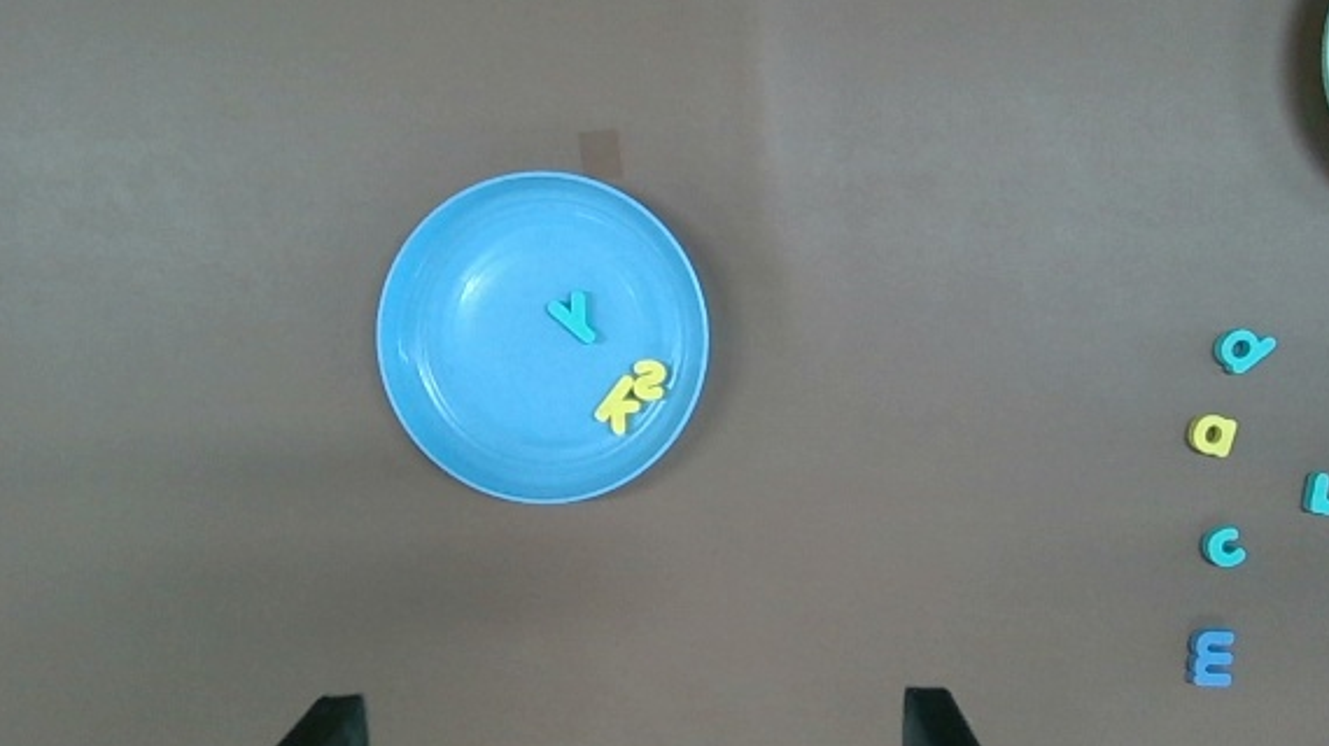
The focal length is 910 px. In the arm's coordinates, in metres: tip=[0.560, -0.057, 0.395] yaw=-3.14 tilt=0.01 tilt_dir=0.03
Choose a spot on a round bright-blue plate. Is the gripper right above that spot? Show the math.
Round bright-blue plate: pixel (479, 404)
Where the gripper would land: (686, 415)
Error right in the image ≈ -0.129 m
Error up in the image ≈ 0.006 m
Image right, in the arm's axes = (cos(yaw), sin(yaw)) = (cos(-3.14), sin(-3.14)) = (-1.000, -0.002)
Image up, in the arm's axes = (-sin(yaw), cos(yaw)) = (0.002, -1.000)
Move = error right · image right + error up · image up = -0.129 · (-1.000, -0.002) + 0.006 · (0.002, -1.000) = (0.129, -0.006) m
Target = tip + move = (0.560, -0.057) + (0.129, -0.006) = (0.689, -0.063) m
Length of the move = √(0.129² + (-0.006)²) = 0.129 m
Lined up (within 0.02 m)? 0.129 ≥ 0.02, so no
